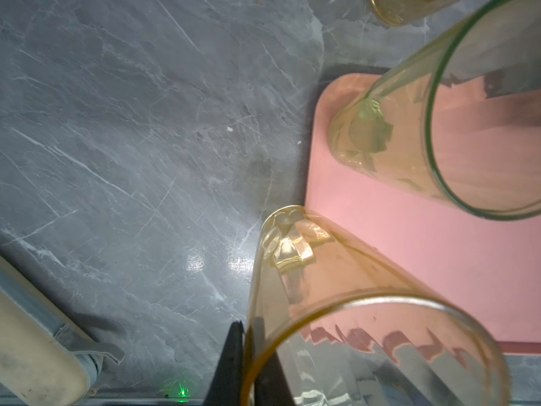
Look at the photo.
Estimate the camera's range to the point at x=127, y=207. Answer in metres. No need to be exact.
0.22 m
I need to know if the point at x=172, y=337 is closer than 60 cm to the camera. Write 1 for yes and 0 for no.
1
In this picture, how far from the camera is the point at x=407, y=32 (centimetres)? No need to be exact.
22 cm
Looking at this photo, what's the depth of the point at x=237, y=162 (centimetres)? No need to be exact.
23 cm
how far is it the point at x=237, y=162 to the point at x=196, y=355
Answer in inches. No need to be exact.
9 in
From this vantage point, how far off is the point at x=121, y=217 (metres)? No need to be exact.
0.22 m
